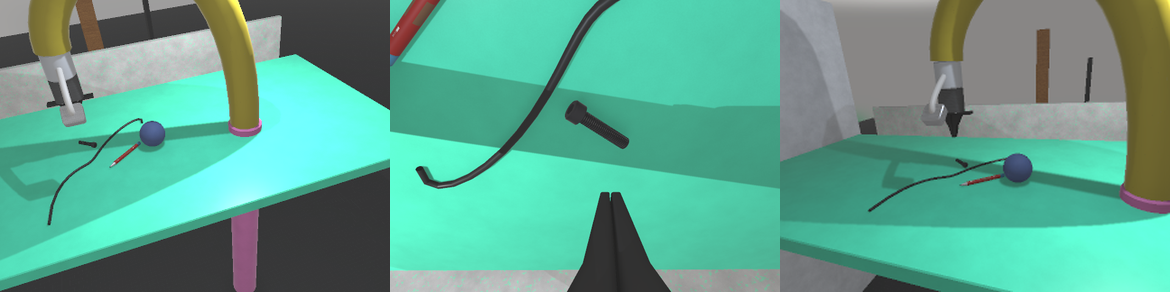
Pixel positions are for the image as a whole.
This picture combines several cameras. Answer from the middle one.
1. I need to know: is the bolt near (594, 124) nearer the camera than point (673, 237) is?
Yes.
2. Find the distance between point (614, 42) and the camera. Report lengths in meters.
~0.16 m.
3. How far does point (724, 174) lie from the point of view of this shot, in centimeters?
~24 cm.
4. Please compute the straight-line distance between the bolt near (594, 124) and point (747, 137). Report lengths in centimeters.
~13 cm.
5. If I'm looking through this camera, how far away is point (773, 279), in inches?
~20 in.
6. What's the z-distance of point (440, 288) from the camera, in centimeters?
~51 cm.
